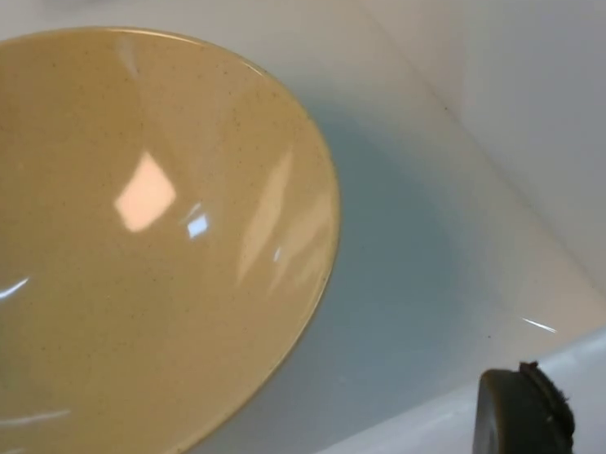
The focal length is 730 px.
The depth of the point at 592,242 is 34 cm.
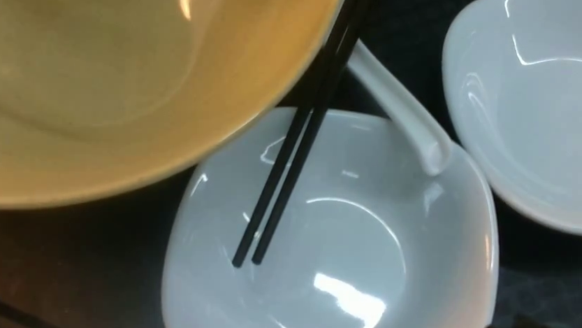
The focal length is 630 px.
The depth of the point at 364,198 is 28 cm.
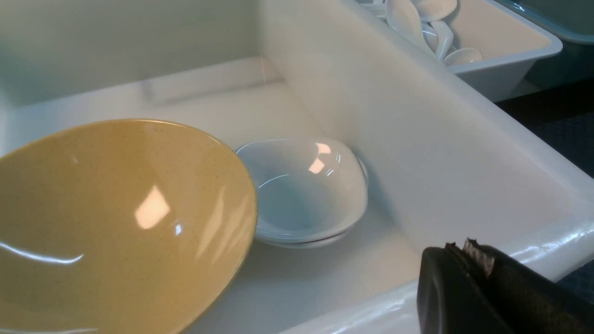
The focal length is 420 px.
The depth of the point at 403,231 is 39 cm.
